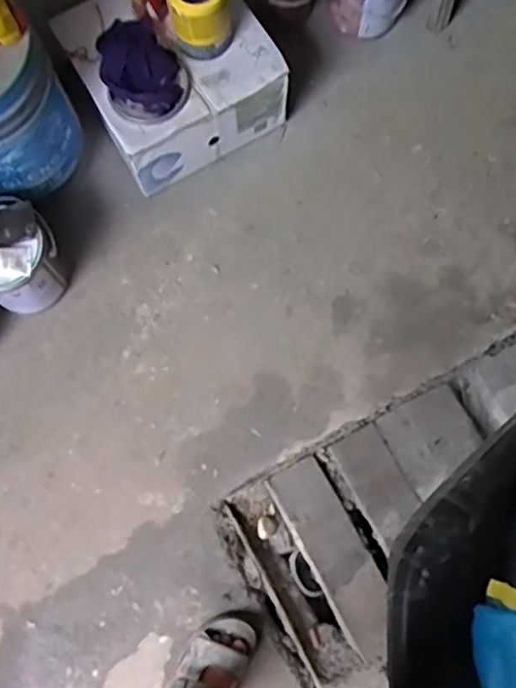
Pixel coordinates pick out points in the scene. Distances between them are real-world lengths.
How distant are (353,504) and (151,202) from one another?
2.222ft

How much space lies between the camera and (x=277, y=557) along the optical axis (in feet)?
3.779

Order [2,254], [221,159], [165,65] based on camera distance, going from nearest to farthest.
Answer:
[2,254] → [165,65] → [221,159]

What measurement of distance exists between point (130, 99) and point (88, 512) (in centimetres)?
72.5

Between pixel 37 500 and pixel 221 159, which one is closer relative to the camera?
pixel 37 500

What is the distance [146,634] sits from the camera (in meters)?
1.098

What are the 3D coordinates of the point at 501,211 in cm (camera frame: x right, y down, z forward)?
(48.3, -26.3, 129.1)

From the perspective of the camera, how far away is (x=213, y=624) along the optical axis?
42.65 inches

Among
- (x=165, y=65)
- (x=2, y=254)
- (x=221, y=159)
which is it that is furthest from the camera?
(x=221, y=159)

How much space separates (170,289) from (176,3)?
48.3 cm

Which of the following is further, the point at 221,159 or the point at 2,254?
the point at 221,159

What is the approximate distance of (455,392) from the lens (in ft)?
3.979

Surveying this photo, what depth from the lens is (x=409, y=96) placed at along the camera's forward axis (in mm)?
1357

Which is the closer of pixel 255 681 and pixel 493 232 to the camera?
pixel 255 681

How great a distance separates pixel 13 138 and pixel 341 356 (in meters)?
0.667

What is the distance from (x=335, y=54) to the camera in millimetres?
1389

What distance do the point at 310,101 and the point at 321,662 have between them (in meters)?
1.076

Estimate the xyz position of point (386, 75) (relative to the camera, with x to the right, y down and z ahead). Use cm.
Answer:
(27.3, -56.9, 138.4)

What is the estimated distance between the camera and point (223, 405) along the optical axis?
117.7cm

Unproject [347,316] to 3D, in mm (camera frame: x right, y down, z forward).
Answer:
(171, -52, 1239)

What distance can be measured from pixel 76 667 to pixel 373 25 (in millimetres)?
1340

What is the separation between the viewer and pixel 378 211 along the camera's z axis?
50.96 inches

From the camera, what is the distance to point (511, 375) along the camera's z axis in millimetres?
1235
